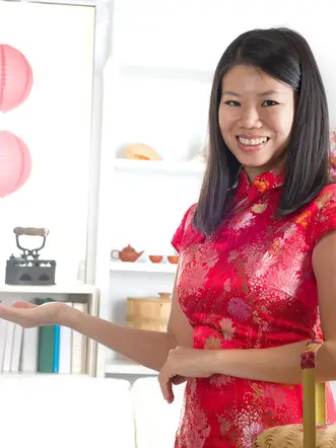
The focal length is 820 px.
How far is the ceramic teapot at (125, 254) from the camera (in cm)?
348.6
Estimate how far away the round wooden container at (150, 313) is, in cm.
337.7
